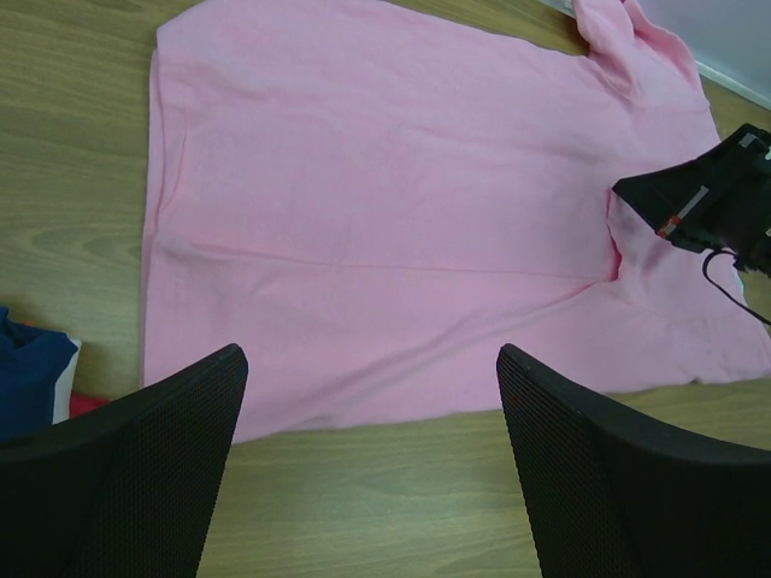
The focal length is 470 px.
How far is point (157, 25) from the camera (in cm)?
31.4
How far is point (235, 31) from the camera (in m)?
0.336
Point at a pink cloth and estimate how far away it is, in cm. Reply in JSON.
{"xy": [381, 204], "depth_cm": 36.6}
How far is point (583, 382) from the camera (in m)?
0.429
